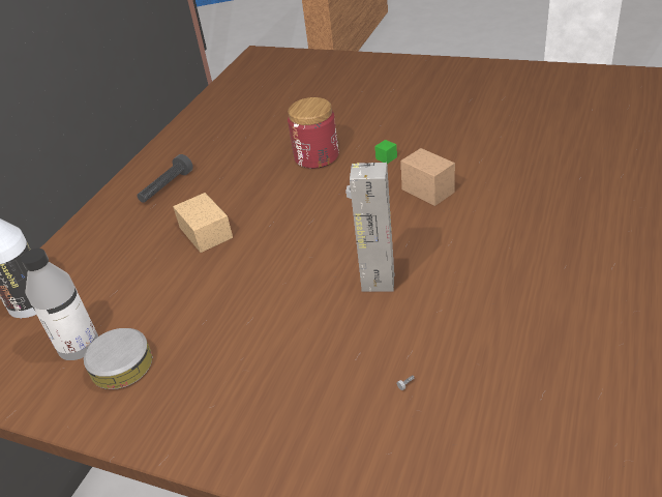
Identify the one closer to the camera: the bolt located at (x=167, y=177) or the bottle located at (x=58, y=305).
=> The bottle sits closer.
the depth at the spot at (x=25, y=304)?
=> It's 40.0 inches away.
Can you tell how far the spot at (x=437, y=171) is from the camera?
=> 43.4 inches, roughly.
